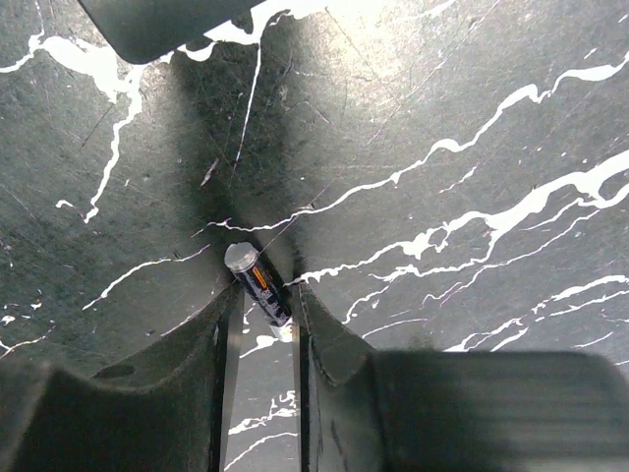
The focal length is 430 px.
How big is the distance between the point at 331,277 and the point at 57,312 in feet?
0.322

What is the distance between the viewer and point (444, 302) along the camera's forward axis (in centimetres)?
16.6

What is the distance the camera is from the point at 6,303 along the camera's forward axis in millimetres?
140

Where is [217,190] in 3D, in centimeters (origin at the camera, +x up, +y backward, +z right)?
(1.3, -12.4, -2.9)

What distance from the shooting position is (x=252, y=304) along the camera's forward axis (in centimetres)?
15.4

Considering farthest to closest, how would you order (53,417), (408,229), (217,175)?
(408,229) > (217,175) > (53,417)

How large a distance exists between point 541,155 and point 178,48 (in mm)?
107

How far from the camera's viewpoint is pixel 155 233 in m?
0.130

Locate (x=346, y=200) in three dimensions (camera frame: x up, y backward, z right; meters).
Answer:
(0.011, -0.132, 0.010)

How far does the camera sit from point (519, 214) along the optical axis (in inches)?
5.66

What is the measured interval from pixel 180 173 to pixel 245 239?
30mm

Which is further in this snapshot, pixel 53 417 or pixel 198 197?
pixel 198 197

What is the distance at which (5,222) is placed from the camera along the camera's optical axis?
12.1 cm

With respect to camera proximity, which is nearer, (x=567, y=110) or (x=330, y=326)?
(x=330, y=326)

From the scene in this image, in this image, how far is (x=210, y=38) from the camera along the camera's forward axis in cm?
9.9

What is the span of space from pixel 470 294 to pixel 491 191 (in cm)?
4.6

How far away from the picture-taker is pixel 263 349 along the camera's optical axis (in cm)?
17.0
